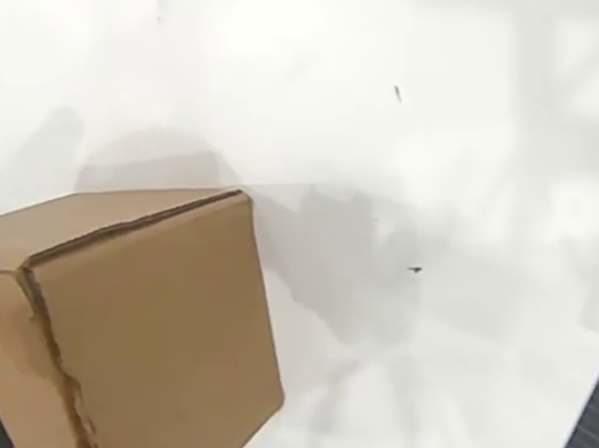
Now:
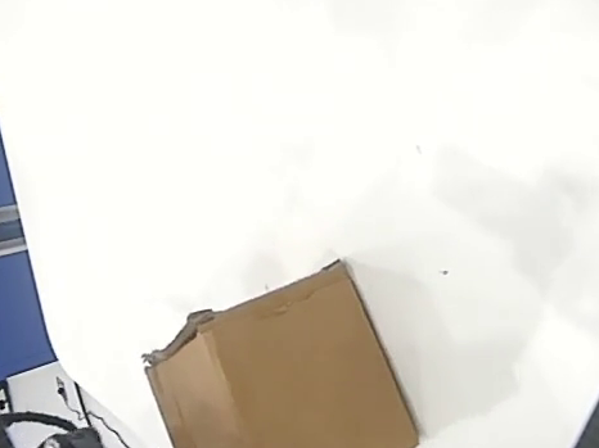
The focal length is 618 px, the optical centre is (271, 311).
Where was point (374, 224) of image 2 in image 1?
[300, 181]
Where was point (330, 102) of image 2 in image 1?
out of view
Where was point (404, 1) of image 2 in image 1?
out of view
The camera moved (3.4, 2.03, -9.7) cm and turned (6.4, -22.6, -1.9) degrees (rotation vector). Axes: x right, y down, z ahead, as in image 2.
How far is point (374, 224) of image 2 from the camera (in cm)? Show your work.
In image 1: (300, 181)
Lens distortion: small
With the camera's turn undone = (300, 181) rotated by (-6.4, 22.6, 1.9) degrees = (564, 248)
Parallax in x = 564 - 374 = 190 px
Pixels from centre = 564 - 271 = 293 px
Depth = (focal length × move right - pixels from centre × move ahead) / parallax = (618 × 3.4 - 293 × (-9.7)) / 190 = (2101.2 - (-2842.1)) / 190 = 4943.3 / 190 = 26.0 cm
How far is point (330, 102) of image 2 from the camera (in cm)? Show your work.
In image 1: out of view, so can't triangulate
Estimated depth ≈ 26.0 cm
